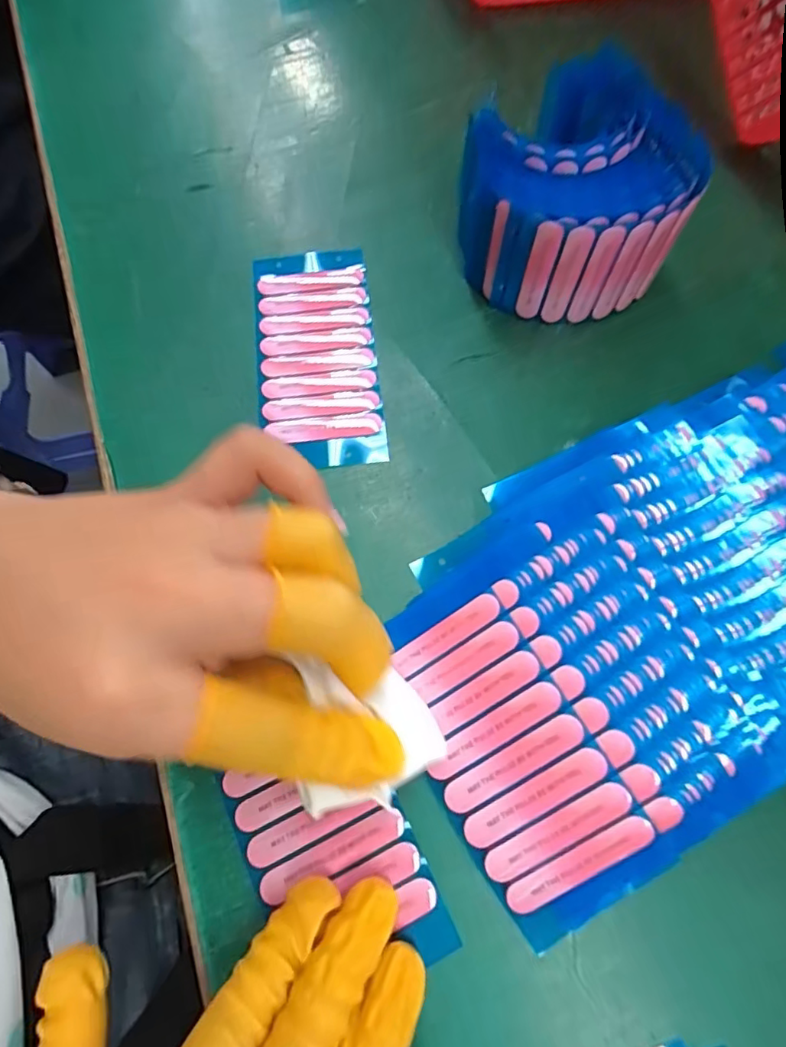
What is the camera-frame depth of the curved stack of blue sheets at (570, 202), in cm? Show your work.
Opposite edges: (600, 48), (598, 319)
True span across the view ≈ 12.1 cm
Span in the image = √((600 - 598)² + (319 - 48)²) = 271 px
Focal length ≈ 550 px
Depth = focal length · true span / span in the image = 550 · 12.1 / 271 = 24.6 cm
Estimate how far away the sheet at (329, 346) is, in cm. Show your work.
Opposite edges: (304, 252), (331, 468)
True span across the view ≈ 10.1 cm
Span in the image = √((331 - 304)² + (468 - 252)²) = 218 px
Depth = focal length · true span / span in the image = 550 · 10.1 / 218 = 25.5 cm
